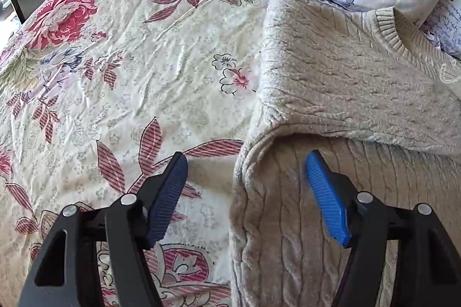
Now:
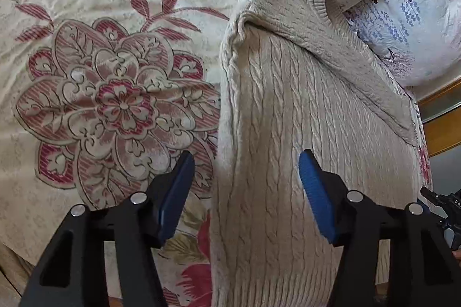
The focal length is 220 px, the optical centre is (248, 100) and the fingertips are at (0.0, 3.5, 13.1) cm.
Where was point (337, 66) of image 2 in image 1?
[425, 146]
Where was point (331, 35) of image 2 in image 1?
[409, 82]
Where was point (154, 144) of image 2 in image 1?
out of view
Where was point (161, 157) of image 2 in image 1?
out of view
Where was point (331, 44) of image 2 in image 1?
[412, 102]
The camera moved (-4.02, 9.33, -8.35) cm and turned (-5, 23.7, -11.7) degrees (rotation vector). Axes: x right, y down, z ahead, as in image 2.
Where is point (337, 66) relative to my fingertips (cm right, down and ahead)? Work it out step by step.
Match in image 1: (425, 146)
Lens distortion: too large to triangulate
Depth: about 26.5 cm
Right of the camera: about 11.5 cm
Down from the camera: about -4.4 cm
Offset = (right, down, depth) - fingertips = (11.5, -4.4, 26.5) - (0.0, 3.5, 13.1) = (11.5, -7.9, 13.4) cm
Would the fingertips close on that exact spot? no
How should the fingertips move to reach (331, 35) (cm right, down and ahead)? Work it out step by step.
Match in image 1: (409, 82)
Lens distortion: too large to triangulate
Depth: about 30.7 cm
Right of the camera: about 12.6 cm
Down from the camera: about -9.9 cm
Offset = (right, down, depth) - fingertips = (12.6, -9.9, 30.7) - (0.0, 3.5, 13.1) = (12.6, -13.4, 17.6) cm
Would the fingertips close on that exact spot? no
